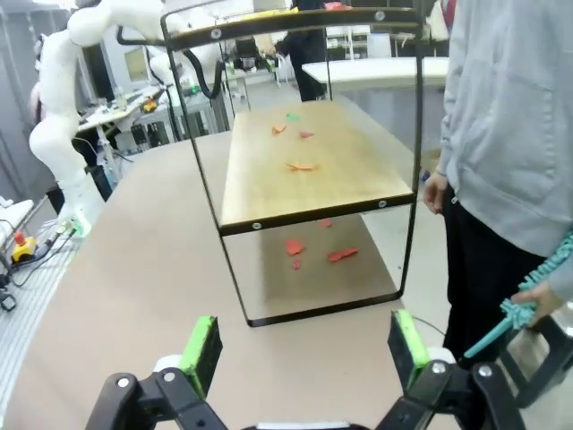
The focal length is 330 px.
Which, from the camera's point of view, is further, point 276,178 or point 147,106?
point 147,106

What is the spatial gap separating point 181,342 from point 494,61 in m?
0.61

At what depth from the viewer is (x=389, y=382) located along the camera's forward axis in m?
0.30

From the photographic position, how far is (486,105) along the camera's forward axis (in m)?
0.42

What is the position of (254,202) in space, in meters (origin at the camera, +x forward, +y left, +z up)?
(0.340, 0.023, 0.023)

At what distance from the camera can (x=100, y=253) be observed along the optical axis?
644mm

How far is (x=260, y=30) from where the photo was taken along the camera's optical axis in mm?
230

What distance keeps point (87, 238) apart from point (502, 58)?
3.017ft

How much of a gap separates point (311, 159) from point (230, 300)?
0.23 meters

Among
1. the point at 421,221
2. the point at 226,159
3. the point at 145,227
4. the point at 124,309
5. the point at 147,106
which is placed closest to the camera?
the point at 124,309

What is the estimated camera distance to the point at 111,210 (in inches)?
31.89

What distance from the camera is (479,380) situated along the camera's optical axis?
78 mm

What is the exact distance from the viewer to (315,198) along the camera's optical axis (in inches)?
12.43

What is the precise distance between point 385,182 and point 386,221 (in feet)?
4.93

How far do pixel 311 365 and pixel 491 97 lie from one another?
0.47 metres

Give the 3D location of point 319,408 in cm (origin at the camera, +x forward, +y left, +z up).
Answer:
(29.7, -4.3, -18.8)

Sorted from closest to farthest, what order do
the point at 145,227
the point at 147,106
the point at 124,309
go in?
the point at 124,309
the point at 145,227
the point at 147,106

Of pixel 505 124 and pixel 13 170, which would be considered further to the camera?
pixel 13 170

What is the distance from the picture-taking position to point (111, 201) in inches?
33.88

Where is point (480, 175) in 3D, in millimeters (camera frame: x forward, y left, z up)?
(481, -348, 84)

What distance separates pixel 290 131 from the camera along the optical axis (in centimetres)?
48.6

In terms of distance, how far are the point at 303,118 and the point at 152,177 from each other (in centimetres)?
56.9

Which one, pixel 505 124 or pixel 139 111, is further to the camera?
pixel 139 111
